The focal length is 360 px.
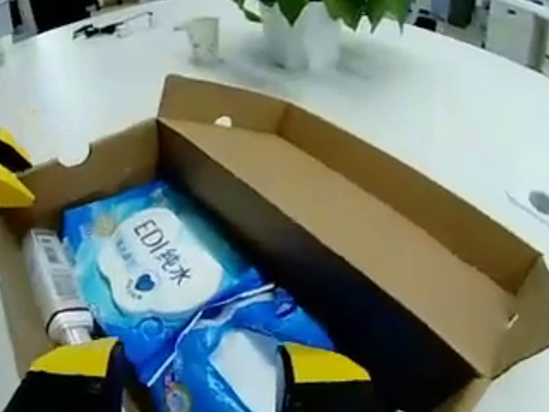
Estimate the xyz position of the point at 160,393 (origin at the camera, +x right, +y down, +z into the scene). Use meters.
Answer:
(-0.051, 0.093, 0.155)

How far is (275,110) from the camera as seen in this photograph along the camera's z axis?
0.38m

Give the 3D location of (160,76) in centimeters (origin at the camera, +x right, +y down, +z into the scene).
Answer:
(-20.1, -23.5, 60.4)

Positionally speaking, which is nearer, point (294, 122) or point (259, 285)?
point (259, 285)

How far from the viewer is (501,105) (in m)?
0.53

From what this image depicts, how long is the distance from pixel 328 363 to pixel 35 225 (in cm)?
25.0

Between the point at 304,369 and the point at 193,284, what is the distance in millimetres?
146

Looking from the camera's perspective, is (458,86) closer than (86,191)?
No

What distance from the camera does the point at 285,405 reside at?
84 mm

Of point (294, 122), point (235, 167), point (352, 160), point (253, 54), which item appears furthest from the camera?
point (253, 54)

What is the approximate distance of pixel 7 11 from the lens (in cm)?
138.6

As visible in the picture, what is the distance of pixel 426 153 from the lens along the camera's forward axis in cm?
40.8

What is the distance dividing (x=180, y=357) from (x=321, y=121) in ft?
0.86

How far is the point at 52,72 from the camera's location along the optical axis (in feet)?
2.25

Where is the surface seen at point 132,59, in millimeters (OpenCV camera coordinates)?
(-300, -322, 702)

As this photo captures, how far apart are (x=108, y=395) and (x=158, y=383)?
93mm

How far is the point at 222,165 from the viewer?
230 millimetres

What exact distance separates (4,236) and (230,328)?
0.547 feet

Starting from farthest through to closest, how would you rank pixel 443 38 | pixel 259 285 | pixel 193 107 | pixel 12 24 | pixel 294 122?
pixel 12 24, pixel 443 38, pixel 294 122, pixel 193 107, pixel 259 285

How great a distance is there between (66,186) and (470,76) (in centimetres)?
71.8

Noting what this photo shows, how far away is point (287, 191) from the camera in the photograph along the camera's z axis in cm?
23.3

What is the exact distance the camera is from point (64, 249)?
245 mm
